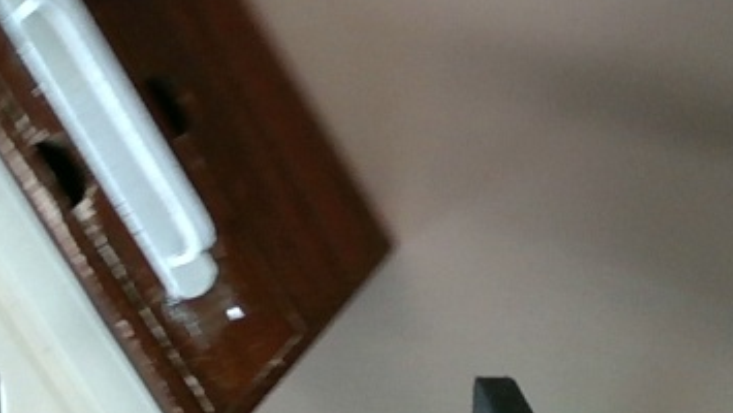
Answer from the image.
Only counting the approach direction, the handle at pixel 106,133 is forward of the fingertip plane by 0.279 metres.
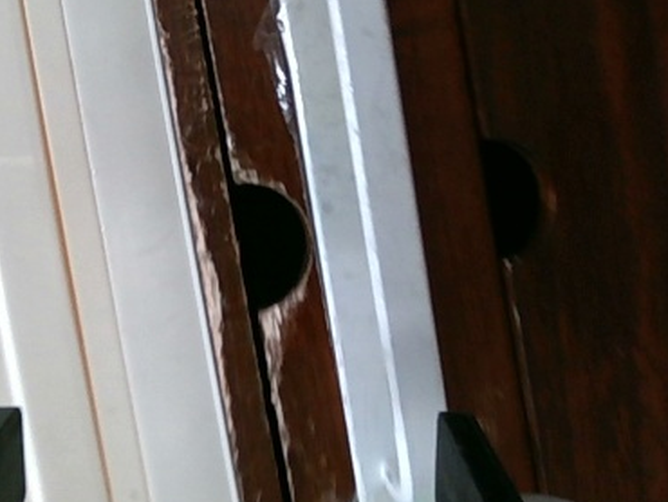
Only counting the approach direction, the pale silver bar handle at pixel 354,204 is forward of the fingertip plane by 0.053 metres.
